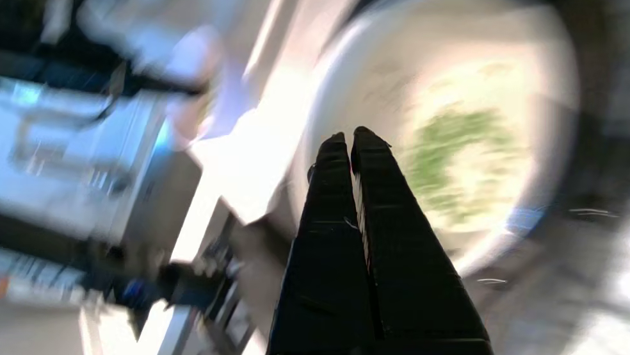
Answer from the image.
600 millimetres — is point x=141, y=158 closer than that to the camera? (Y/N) N
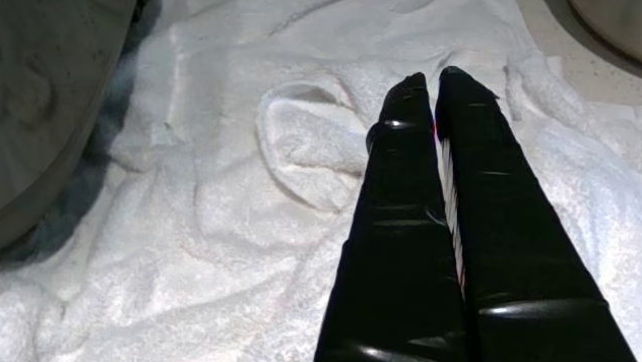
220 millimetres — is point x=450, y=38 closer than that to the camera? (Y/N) N
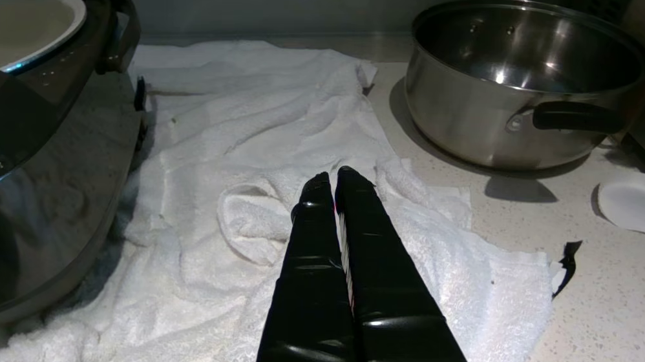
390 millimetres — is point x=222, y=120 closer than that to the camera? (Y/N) N
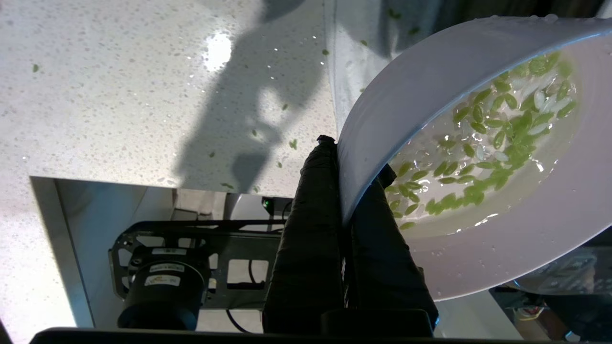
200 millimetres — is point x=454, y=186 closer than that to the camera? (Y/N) Y
